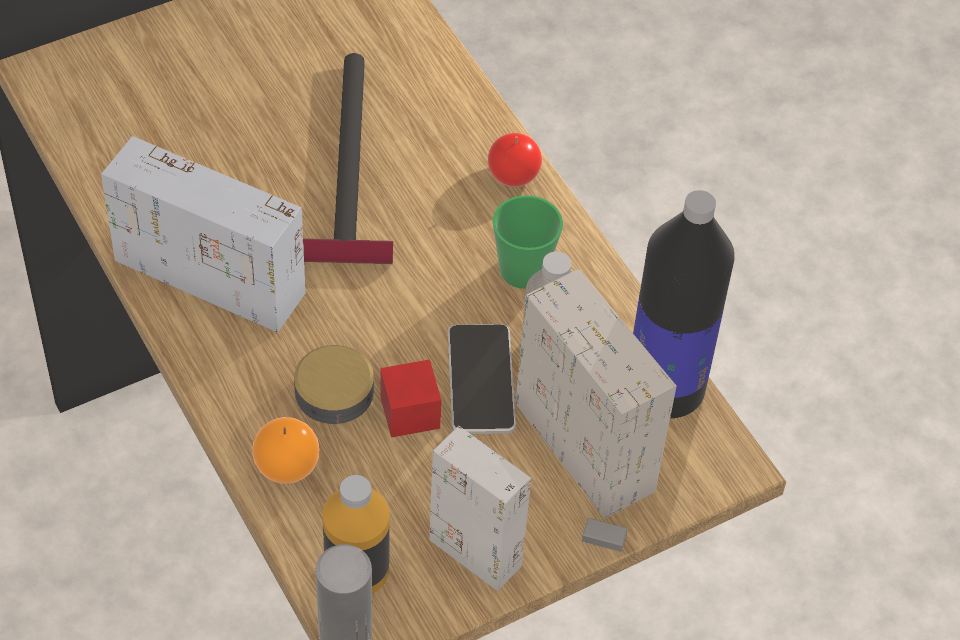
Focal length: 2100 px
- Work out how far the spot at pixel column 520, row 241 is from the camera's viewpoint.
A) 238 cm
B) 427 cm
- A
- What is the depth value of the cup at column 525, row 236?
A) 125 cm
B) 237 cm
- B
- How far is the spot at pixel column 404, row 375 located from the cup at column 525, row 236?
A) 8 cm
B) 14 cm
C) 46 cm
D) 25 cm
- D
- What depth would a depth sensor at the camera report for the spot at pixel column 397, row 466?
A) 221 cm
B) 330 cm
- A
